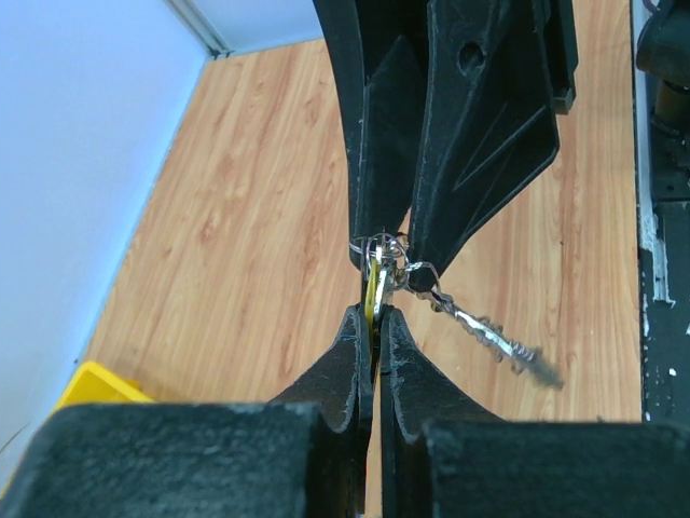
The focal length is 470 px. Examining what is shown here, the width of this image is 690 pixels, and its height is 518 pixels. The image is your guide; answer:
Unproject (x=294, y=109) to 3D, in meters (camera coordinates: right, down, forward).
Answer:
(-0.076, -0.231, 0.731)

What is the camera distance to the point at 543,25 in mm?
149

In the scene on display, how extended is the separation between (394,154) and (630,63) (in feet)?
1.627

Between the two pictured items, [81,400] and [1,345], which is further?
[1,345]

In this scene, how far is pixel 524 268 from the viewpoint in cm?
46.7

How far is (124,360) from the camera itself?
0.655m

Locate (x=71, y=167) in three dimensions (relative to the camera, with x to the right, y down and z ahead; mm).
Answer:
(-396, -133, 706)

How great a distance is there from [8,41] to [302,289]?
19.74 inches

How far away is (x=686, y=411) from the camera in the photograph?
35.4cm

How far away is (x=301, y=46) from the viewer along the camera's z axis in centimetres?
79.5

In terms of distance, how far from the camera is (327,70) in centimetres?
73.6

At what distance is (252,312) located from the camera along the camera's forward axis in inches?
23.38

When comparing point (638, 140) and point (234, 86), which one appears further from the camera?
point (234, 86)

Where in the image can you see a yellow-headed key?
(374, 283)

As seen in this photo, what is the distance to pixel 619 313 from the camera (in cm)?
41.0

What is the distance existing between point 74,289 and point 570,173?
693 mm

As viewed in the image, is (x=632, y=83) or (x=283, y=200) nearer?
(x=632, y=83)

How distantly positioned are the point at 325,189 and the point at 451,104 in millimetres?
496

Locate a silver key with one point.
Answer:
(492,337)
